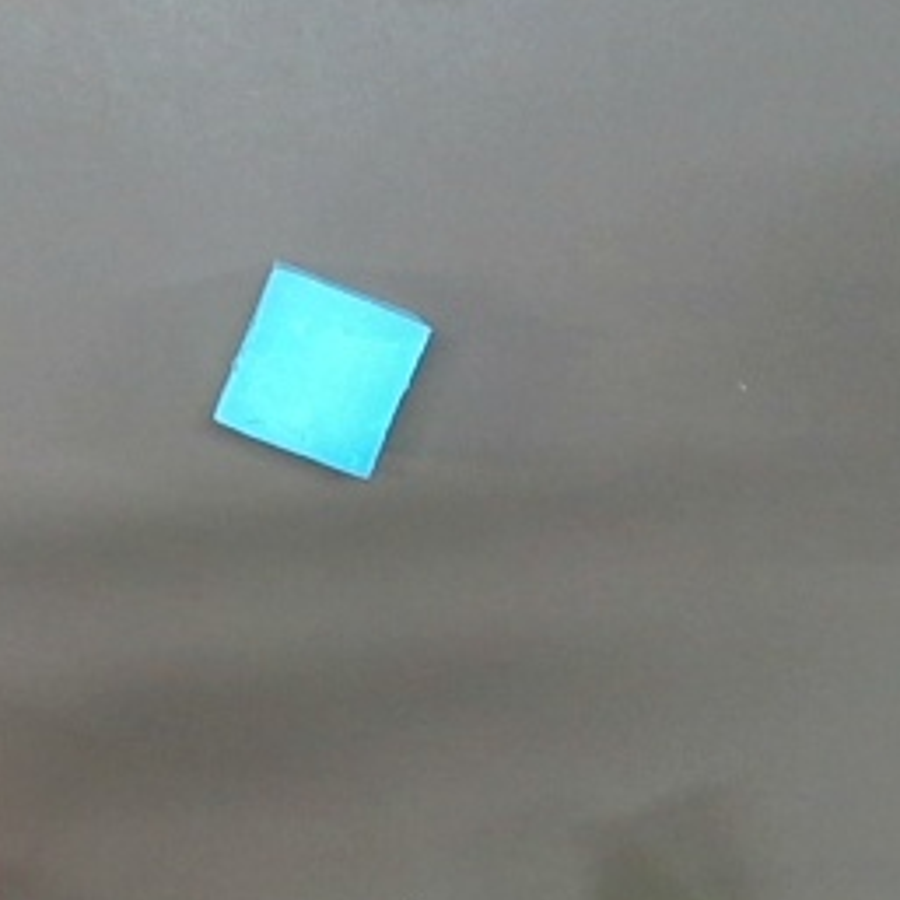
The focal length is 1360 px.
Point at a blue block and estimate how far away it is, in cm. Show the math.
Pixel: (323, 362)
Opposite edges: (243, 339), (399, 402)
Size in the image = sqrt((399 - 243)^2 + (402 - 339)^2) = 168 px
Real size ≈ 6.0 cm
Distance = focal length * real size / size in the image = 1360 * 6.0 / 168 = 48.6 cm
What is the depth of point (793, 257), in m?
0.539
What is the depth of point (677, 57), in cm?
52.1
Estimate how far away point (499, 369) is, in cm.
54.7
